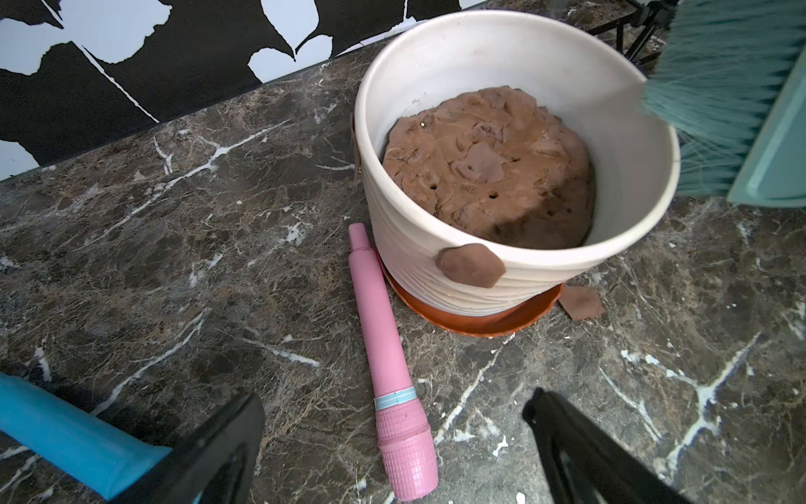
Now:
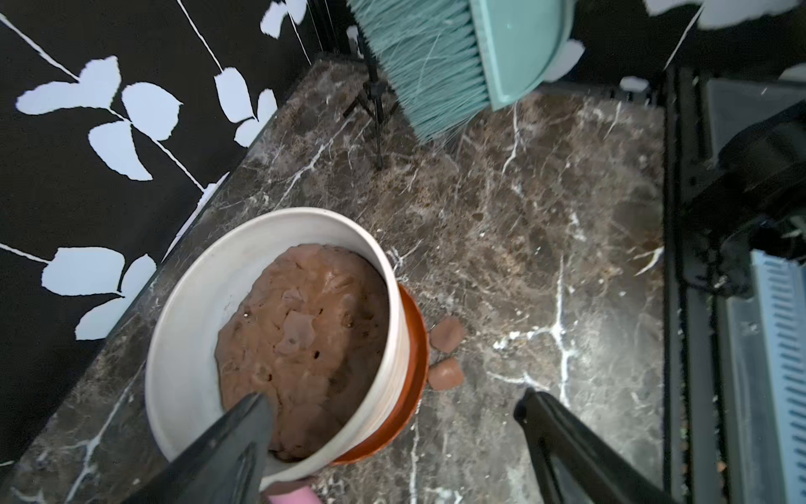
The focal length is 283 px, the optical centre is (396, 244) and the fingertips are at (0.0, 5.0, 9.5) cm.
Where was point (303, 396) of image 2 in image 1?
[467, 221]
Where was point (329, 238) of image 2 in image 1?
[558, 98]
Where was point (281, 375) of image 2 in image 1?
[450, 190]
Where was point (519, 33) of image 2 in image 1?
out of view
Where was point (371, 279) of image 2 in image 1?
[586, 167]
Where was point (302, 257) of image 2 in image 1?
[517, 101]
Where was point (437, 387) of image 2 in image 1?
[538, 338]
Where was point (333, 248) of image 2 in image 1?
[552, 114]
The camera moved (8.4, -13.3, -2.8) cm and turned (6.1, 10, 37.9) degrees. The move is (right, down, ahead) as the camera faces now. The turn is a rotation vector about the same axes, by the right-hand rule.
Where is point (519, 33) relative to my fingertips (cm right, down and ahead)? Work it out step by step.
Same point in image 1: out of view, so can't triangulate
Depth ≈ 17.5 cm
Right of the camera ≈ 7.7 cm
Down from the camera ≈ -12.2 cm
Offset = (right, down, depth) - fingertips = (7.7, -12.2, 17.5) - (0.0, 5.0, 9.5) = (7.7, -17.2, 8.0) cm
Between the fingers? no
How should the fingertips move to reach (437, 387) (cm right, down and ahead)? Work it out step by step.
Same point in image 1: (538, 338)
Lens distortion: small
Corrected for the turn = (538, 338) rotated by (-6.1, -10, -37.9) degrees = (520, 274)
Disparity in y = 274 - 387 = -113 px
Pixels from centre = 274 - 244 = 30 px
Depth = (focal length · move down - pixels from centre · move ahead) / disparity = (283 · (-13.3) - 30 · (-2.8)) / (-113) = (-3763.9 - (-84)) / (-113) = -3679.9 / (-113) = 32.6 cm
Right of the camera ≈ 4.7 cm
Down from the camera ≈ 15.5 cm
Offset = (right, down, depth) - fingertips = (4.7, 15.5, 32.6) - (0.0, 5.0, 9.5) = (4.7, 10.5, 23.1) cm
Between the fingers? no
